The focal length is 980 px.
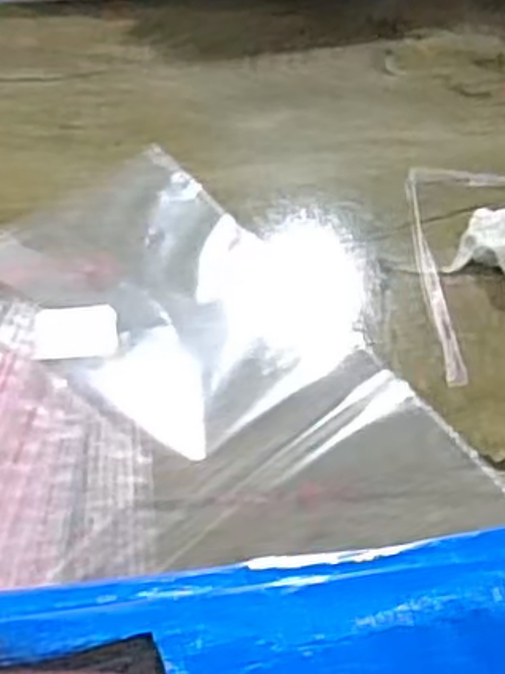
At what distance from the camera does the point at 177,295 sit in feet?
1.856

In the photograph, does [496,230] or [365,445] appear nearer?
[365,445]

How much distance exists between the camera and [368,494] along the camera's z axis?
496 millimetres

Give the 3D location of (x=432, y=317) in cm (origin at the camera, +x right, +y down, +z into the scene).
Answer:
(10.0, -1.0, 54.8)

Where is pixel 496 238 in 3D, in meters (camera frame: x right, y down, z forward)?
(0.138, -0.056, 0.559)

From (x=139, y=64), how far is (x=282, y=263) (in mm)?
181

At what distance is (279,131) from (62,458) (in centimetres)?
25.3

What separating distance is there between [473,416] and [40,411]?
0.745 ft

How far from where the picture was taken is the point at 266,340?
0.547m

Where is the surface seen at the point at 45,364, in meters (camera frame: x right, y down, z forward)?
(-0.108, 0.016, 0.535)

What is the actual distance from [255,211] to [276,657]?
31.6 cm

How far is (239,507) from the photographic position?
1.624 ft

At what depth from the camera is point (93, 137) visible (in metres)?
0.633

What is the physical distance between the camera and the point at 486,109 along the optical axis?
63.5cm

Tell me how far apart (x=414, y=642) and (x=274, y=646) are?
0.055 metres

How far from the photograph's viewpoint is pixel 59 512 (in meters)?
0.496

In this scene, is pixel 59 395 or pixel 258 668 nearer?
pixel 258 668

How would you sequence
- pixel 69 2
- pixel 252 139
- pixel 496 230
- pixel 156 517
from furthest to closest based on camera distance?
pixel 69 2, pixel 252 139, pixel 496 230, pixel 156 517

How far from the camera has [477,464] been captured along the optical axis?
49.5cm

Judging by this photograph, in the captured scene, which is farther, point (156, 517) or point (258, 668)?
point (156, 517)

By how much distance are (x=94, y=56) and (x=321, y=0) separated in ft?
0.524

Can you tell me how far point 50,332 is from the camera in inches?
21.50

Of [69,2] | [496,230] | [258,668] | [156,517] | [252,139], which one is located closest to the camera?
[258,668]
